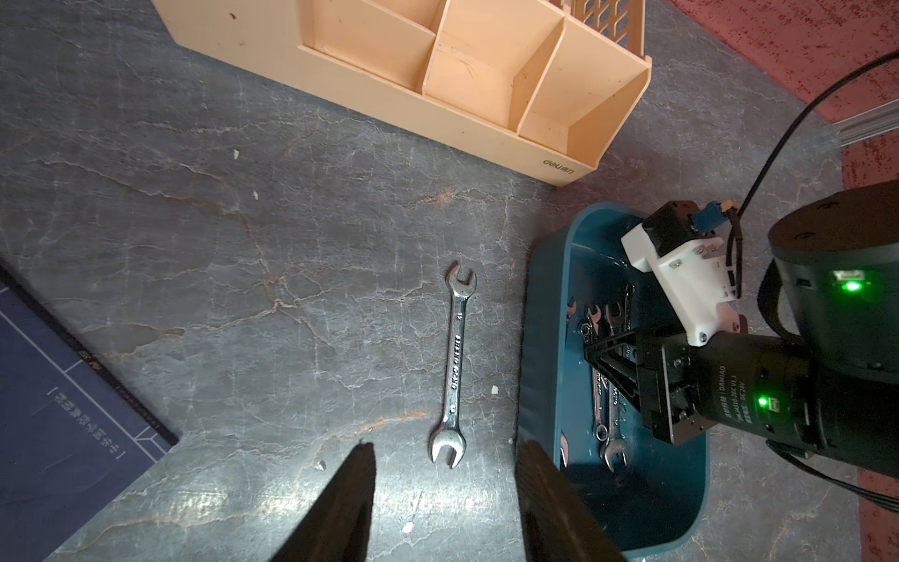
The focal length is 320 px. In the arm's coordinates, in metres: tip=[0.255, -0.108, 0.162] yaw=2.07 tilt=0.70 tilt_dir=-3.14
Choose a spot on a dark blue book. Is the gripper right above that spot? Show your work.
Dark blue book: pixel (82, 438)
Spot straight below the gripper: (370, 378)
Offset right in the image ≈ -0.154 m
Offset up in the image ≈ -0.020 m
Image right, in the arm's axes = (cos(yaw), sin(yaw)) = (cos(2.07), sin(2.07)) = (-0.479, 0.878)
Image up, in the arm's axes = (-sin(yaw), cos(yaw)) = (-0.878, -0.479)
Move = offset right × image right + offset up × image up = -0.154 × (-0.479, 0.878) + (-0.020) × (-0.878, -0.479) = (0.091, -0.126) m
New position = tip + move = (0.255, -0.108) + (0.091, -0.126) = (0.346, -0.234) m
Length of the move = √(0.091² + (-0.126)²) = 0.155 m
Lined up (within 0.02 m)? 0.155 ≥ 0.02, so no
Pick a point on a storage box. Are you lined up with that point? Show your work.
Storage box: pixel (510, 80)
Spot straight below the gripper: (370, 378)
Offset right in the image ≈ 0.105 m
Offset up in the image ≈ 0.231 m
Image right, in the arm's axes = (cos(yaw), sin(yaw)) = (cos(2.07), sin(2.07)) = (-0.479, 0.878)
Image up, in the arm's axes = (-sin(yaw), cos(yaw)) = (-0.878, -0.479)
Move = offset right × image right + offset up × image up = 0.105 × (-0.479, 0.878) + 0.231 × (-0.878, -0.479) = (-0.253, -0.018) m
New position = tip + move = (0.255, -0.108) + (-0.253, -0.018) = (0.002, -0.126) m
Length of the move = √((-0.253)² + (-0.018)²) = 0.254 m
Lined up (within 0.02 m)? 0.254 ≥ 0.02, so no
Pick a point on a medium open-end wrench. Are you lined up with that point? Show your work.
Medium open-end wrench: pixel (447, 436)
Spot straight below the gripper: (370, 378)
Offset right in the image ≈ 0.060 m
Offset up in the image ≈ -0.044 m
Image right, in the arm's axes = (cos(yaw), sin(yaw)) = (cos(2.07), sin(2.07)) = (-0.479, 0.878)
Image up, in the arm's axes = (-sin(yaw), cos(yaw)) = (-0.878, -0.479)
Move = offset right × image right + offset up × image up = 0.060 × (-0.479, 0.878) + (-0.044) × (-0.878, -0.479) = (0.010, 0.074) m
New position = tip + move = (0.255, -0.108) + (0.010, 0.074) = (0.265, -0.034) m
Length of the move = √(0.010² + 0.074²) = 0.075 m
Lined up (within 0.02 m)? 0.075 ≥ 0.02, so no
